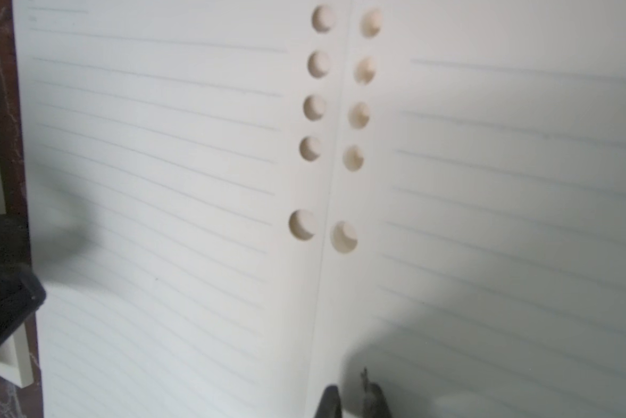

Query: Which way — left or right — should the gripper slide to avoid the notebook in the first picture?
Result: left
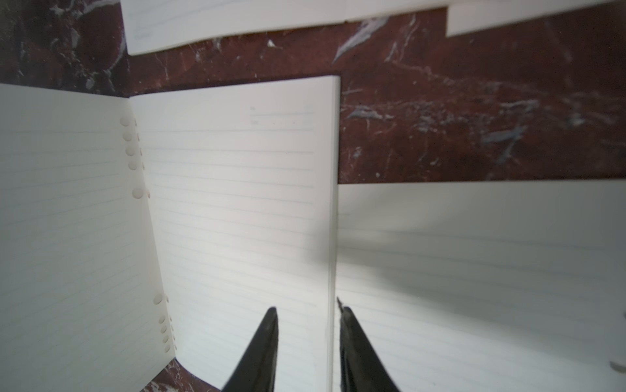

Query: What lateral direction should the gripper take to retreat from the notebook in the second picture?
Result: right
